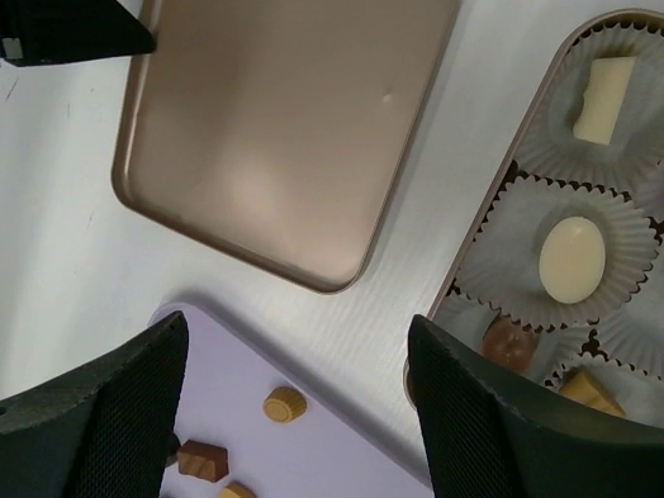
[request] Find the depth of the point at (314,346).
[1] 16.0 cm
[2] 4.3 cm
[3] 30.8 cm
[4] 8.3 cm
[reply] 3
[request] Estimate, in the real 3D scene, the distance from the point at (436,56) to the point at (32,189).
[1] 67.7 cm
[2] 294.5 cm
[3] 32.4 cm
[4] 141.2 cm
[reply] 3
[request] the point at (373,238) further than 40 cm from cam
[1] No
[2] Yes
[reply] 1
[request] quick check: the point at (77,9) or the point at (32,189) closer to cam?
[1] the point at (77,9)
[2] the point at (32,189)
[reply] 1
